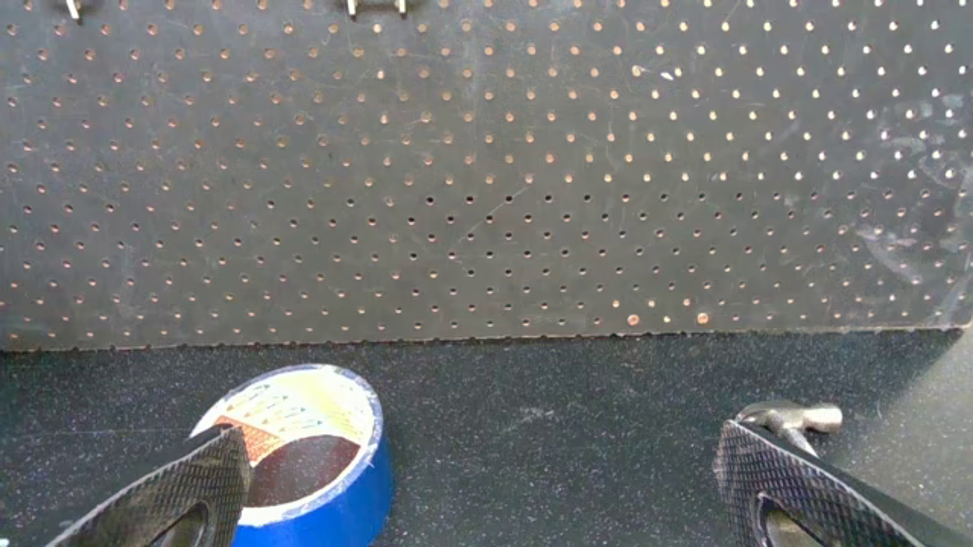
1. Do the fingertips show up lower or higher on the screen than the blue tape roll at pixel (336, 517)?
higher
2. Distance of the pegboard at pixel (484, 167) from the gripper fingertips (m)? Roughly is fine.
0.24
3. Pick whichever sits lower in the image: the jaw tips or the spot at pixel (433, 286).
the jaw tips
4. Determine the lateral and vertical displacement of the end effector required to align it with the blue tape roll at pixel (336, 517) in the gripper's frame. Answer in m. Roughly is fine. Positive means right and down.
[-0.06, 0.12]
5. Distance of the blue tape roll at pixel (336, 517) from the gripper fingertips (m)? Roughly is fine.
0.15
